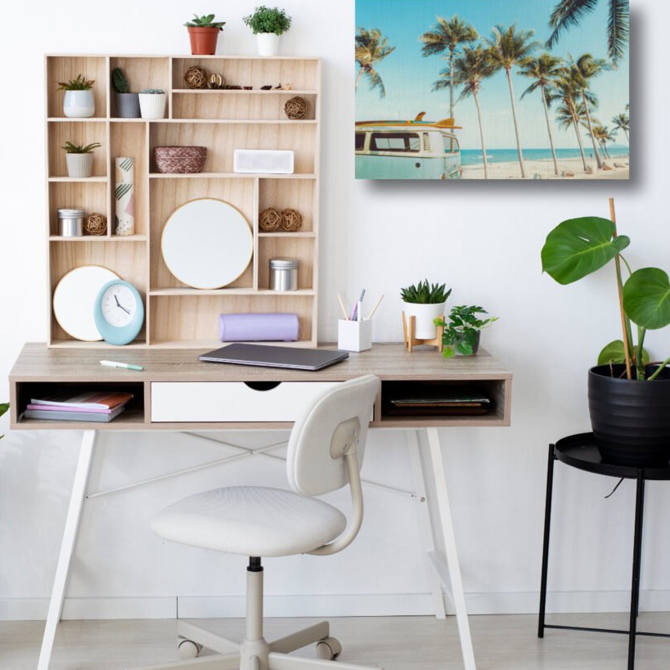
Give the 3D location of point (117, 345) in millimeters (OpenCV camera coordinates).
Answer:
(-610, 30, 3121)

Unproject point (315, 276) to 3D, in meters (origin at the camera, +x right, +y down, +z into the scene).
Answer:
(-0.06, -0.17, 3.12)

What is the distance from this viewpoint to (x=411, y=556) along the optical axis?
333cm

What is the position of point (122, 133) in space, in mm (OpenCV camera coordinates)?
(-596, -564, 3134)

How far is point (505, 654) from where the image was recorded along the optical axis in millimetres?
3068

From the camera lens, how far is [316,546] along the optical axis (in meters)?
2.59

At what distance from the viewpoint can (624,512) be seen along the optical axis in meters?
3.37

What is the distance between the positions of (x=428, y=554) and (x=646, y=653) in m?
0.67

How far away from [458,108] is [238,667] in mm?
1627

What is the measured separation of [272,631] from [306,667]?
0.50 metres

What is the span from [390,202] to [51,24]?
1056mm

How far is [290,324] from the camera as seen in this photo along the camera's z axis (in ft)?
10.3

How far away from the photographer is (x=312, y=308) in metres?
3.19

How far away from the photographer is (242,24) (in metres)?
3.10

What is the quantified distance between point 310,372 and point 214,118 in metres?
0.82

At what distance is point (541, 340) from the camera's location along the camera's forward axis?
3.29 m

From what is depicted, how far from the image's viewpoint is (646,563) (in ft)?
11.1

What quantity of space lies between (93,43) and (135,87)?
0.16 metres
